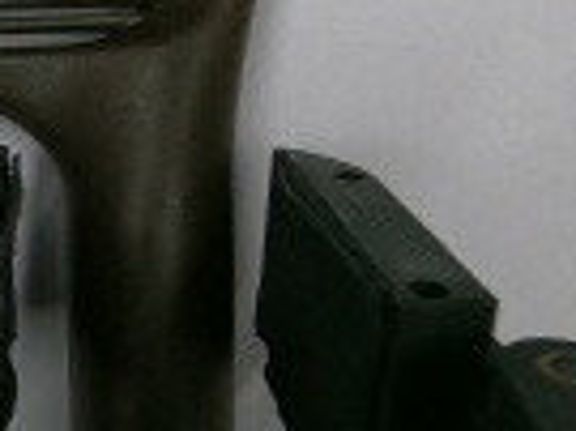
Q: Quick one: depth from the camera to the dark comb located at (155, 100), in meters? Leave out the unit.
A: 0.093
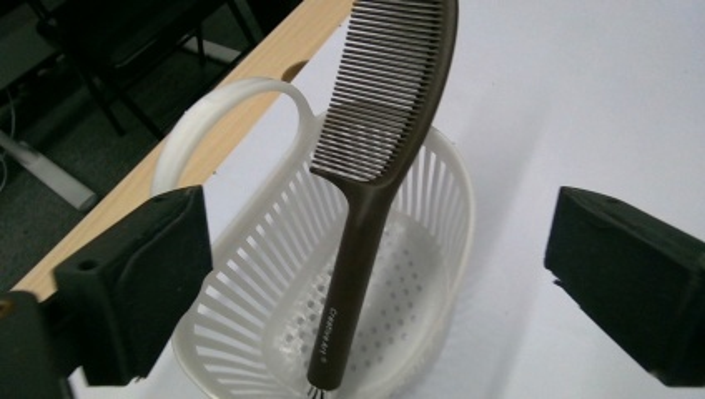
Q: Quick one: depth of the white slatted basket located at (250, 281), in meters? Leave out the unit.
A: 0.187
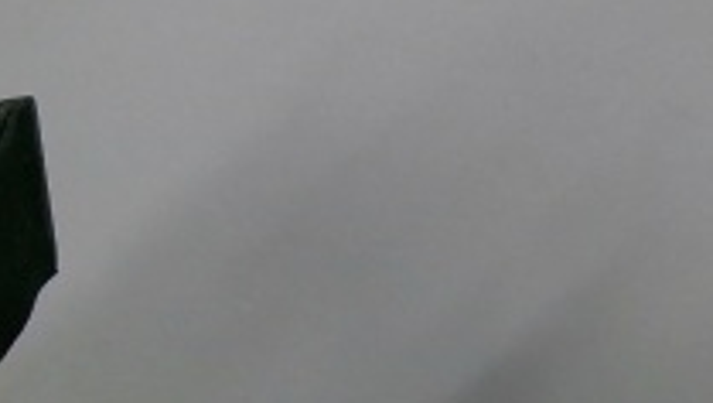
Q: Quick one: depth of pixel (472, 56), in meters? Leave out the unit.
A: 0.196
